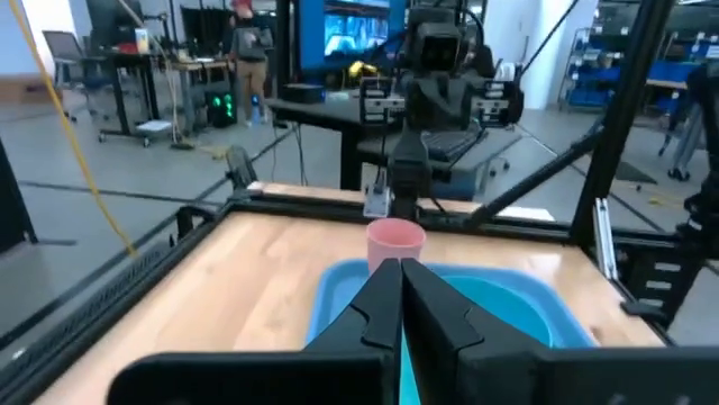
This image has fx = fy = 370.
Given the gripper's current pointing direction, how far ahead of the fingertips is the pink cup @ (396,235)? 15.5 in
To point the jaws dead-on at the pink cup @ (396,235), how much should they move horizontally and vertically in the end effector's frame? right 1.5 in, down 6.6 in
